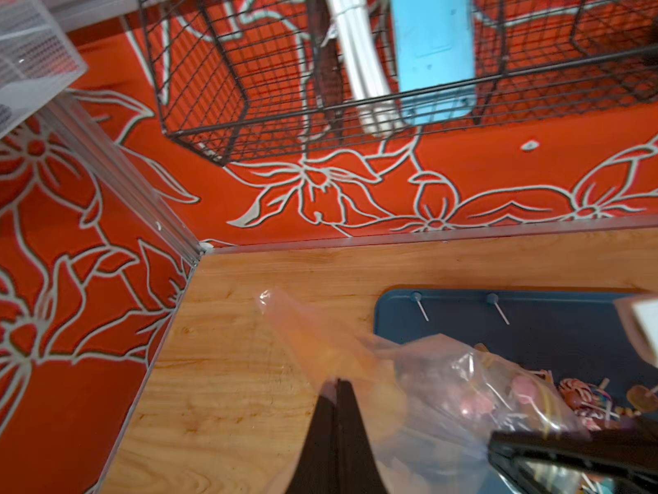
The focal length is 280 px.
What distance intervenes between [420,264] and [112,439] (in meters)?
0.547

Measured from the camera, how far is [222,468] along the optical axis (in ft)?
1.168

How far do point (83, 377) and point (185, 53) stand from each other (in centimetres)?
43.7

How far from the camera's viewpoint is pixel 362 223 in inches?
20.16

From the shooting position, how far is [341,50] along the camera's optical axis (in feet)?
0.634

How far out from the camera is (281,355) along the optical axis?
1.383 feet

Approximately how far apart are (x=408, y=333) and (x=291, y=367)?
0.174 m

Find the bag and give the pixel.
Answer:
(424, 376)

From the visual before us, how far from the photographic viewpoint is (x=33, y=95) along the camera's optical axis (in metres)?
0.247

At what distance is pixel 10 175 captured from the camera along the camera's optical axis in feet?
1.102

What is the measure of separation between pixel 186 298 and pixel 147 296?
6.8 centimetres

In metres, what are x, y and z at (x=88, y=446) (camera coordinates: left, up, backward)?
(0.343, -0.266, -0.407)

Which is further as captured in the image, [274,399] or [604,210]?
[604,210]

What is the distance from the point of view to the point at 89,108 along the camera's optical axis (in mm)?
389

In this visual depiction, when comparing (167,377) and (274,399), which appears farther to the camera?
(167,377)

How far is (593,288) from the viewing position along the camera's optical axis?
37.2 cm

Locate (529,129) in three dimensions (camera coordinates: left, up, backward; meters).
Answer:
(-0.264, 0.144, -0.356)

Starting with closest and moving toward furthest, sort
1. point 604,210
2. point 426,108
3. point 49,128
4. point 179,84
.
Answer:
point 426,108 < point 179,84 < point 49,128 < point 604,210
